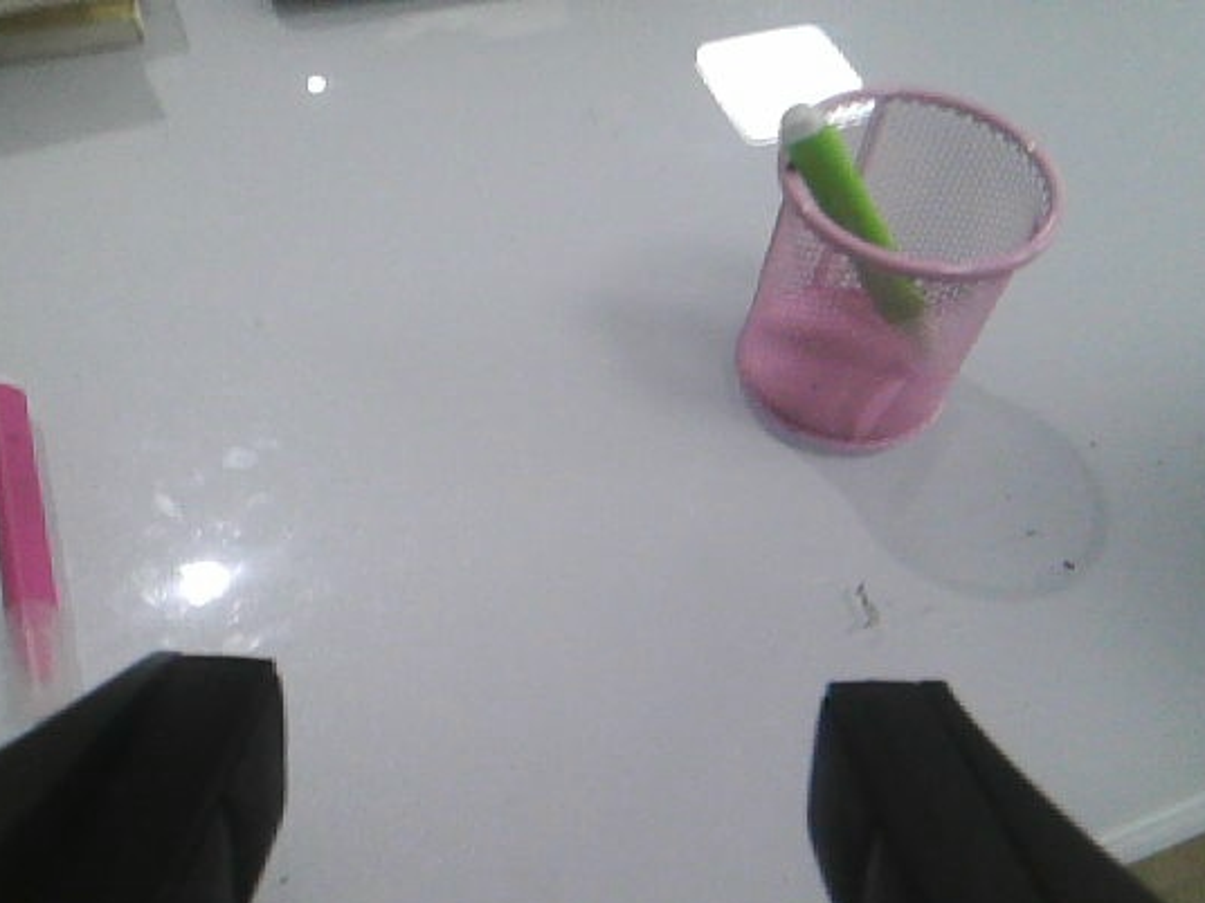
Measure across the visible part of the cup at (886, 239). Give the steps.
Physical size: about 12.3 cm
Opposite edges: (771, 417), (973, 106)
Apparent size = sqrt((973 - 771)^2 + (417 - 106)^2) = 371 px
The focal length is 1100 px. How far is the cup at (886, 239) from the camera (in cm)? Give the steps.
Distance = focal length * physical size / apparent size = 1100 * 12.3 / 371 = 36.5 cm
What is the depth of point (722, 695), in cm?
34.9
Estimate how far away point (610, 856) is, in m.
0.319
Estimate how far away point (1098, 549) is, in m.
0.386
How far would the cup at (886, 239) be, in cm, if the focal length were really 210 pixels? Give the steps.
Distance = focal length * physical size / apparent size = 210 * 12.3 / 371 = 7.0 cm
